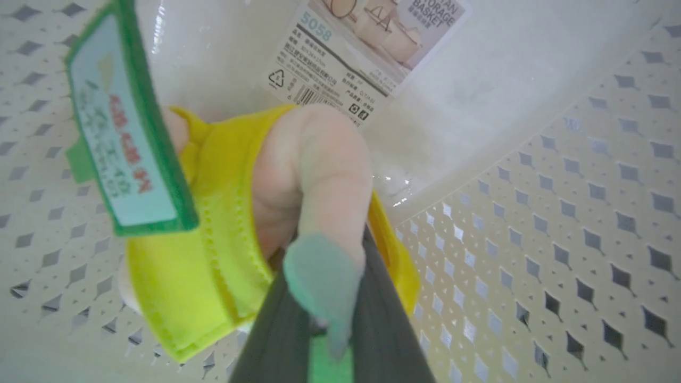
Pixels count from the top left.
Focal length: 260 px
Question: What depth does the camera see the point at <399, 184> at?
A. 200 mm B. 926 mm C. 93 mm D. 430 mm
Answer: A.

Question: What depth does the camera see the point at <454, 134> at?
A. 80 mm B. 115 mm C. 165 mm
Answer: C.

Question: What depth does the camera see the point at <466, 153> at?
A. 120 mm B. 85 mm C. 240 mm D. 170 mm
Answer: D.

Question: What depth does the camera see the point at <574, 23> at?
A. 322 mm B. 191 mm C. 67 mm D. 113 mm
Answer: D.

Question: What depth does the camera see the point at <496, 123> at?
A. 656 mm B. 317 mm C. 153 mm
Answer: C.

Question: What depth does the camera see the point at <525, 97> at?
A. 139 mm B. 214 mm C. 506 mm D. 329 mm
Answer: A.

